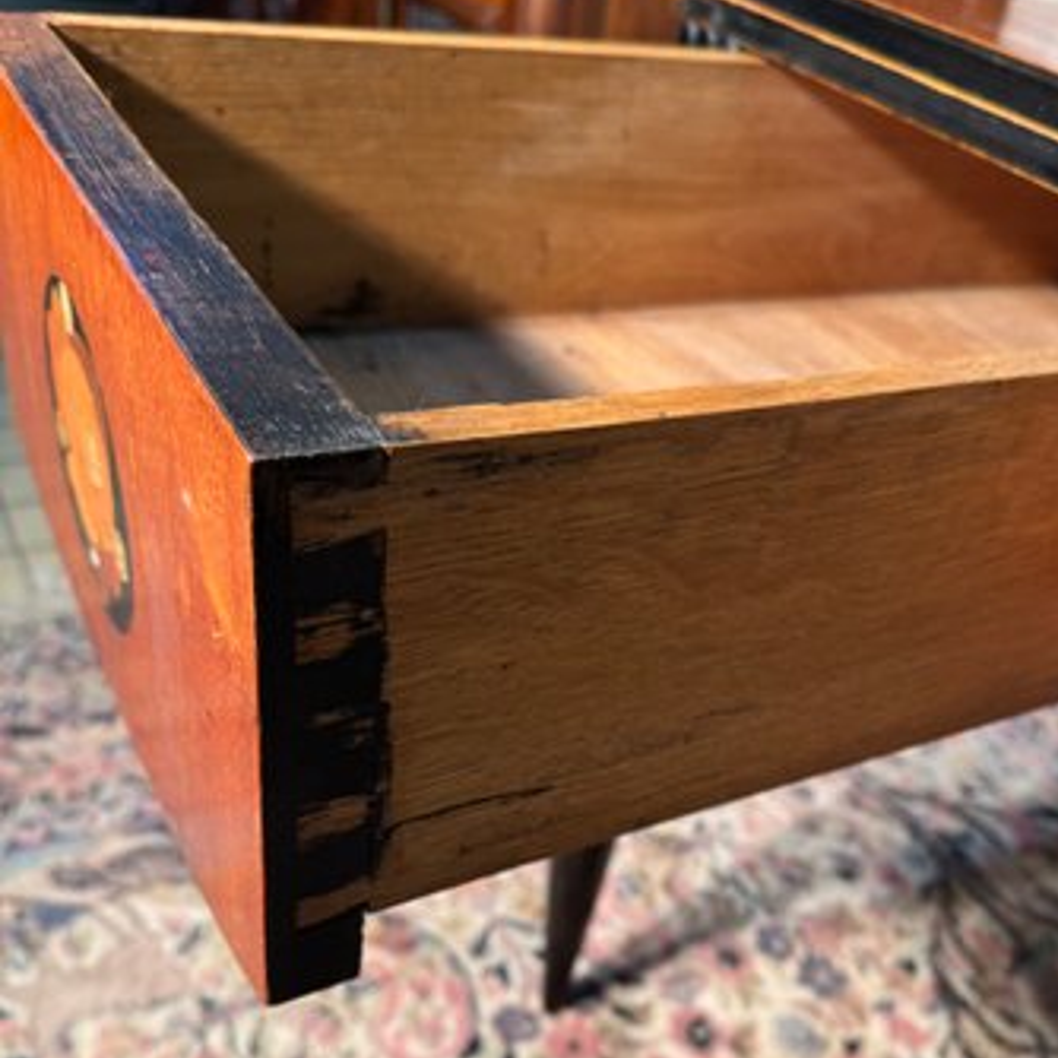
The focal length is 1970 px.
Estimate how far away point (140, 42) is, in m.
0.630
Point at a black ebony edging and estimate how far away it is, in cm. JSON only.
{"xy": [321, 717], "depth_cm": 47.2}
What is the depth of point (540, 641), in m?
0.496
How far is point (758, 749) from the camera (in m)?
0.572
